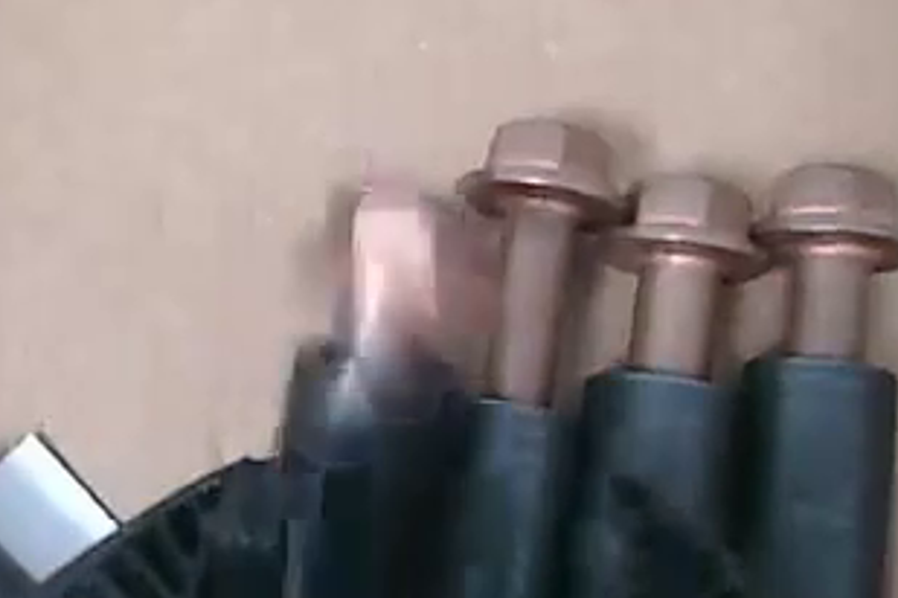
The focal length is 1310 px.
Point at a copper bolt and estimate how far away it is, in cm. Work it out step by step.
Position in the image: (832, 227)
Edge pixels: (818, 164), (866, 343)
Span in pixels = √((866 - 818)² + (343 - 164)²) = 185 px
True span ≈ 2.2 cm
Distance = focal length × true span / span in pixels = 1310 × 2.2 / 185 = 15.6 cm
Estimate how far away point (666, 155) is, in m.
0.170
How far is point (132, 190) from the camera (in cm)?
16.7
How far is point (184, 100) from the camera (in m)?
0.170
